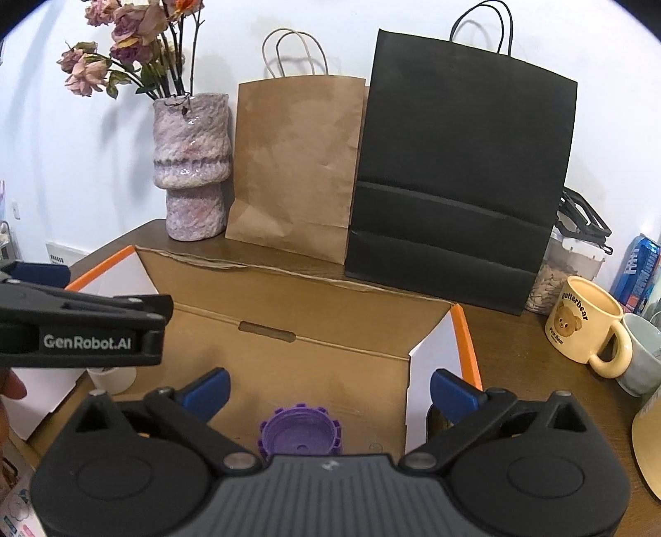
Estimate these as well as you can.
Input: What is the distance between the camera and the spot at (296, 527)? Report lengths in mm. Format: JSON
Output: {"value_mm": 38}
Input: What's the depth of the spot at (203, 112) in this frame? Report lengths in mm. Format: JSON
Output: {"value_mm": 364}
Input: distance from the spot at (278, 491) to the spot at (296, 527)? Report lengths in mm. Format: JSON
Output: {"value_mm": 10}
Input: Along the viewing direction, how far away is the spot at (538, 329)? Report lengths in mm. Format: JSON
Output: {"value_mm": 348}
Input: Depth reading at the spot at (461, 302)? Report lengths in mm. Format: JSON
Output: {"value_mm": 388}
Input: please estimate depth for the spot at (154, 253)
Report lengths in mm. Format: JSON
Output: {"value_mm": 283}
